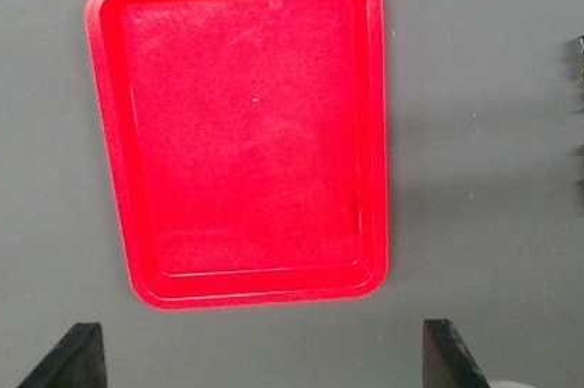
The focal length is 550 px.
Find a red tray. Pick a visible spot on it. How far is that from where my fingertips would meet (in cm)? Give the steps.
Where the fingertips would meet: at (265, 356), depth ≈ 16.4 cm
Red tray: at (241, 75), depth ≈ 52.5 cm
Forward = object depth − fingertip depth = 52.5 − 16.4 = 36.1 cm
Right of the fingertips ≈ -4.6 cm
Down from the fingertips ≈ -13.5 cm
Straight-line distance = √(forward² + right² + down²) = √(36.1² + (-4.6)² + (-13.5)²) = 38.8 cm
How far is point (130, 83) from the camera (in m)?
0.523
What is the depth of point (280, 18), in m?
0.510
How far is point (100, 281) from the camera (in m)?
0.588
